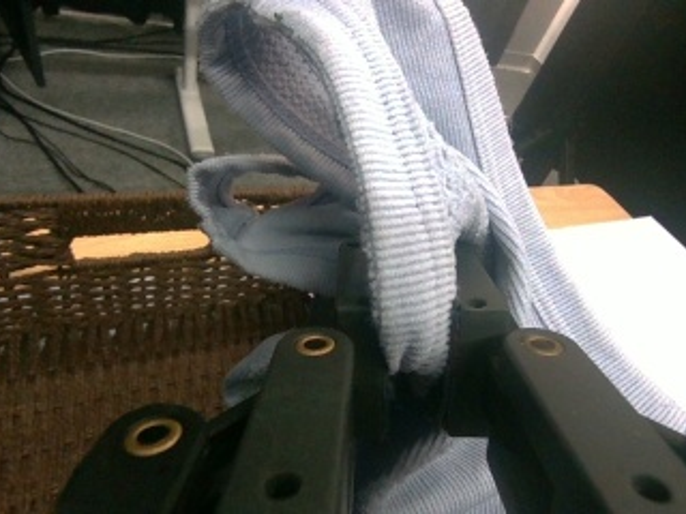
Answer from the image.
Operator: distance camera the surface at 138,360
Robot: 0.324 metres.
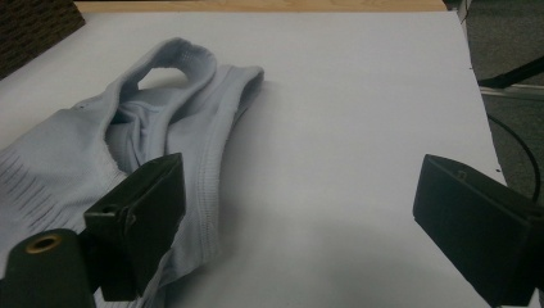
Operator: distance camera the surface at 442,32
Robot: 0.315 metres.
